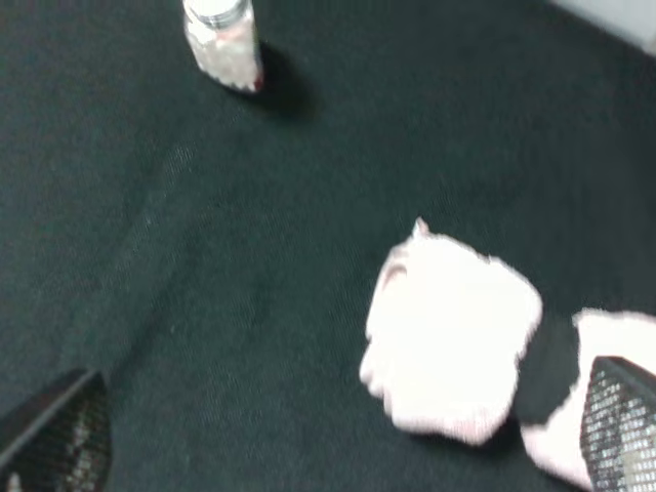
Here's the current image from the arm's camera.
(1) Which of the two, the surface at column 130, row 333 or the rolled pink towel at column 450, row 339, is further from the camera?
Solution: The surface at column 130, row 333 sits farther back.
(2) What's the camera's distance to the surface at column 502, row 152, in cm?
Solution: I'd say 39.3 centimeters.
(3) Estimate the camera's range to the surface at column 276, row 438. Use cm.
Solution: I'd estimate 35.9 centimeters.
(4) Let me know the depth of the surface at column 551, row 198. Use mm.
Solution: Estimated at 388 millimeters.
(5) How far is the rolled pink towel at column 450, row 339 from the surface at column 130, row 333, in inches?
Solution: Roughly 7.4 inches in a straight line.
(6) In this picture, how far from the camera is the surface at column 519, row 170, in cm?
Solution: Somewhere near 39.1 centimeters.
